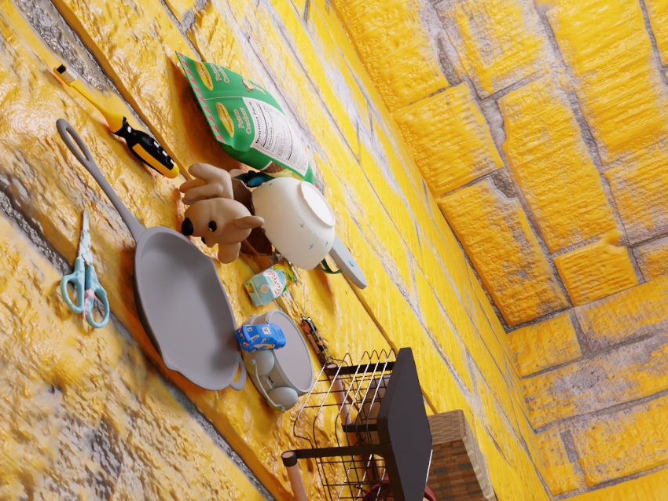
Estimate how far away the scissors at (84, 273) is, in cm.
68.4
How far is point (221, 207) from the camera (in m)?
0.863
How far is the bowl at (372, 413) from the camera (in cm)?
116.2
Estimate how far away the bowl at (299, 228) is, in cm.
110.0
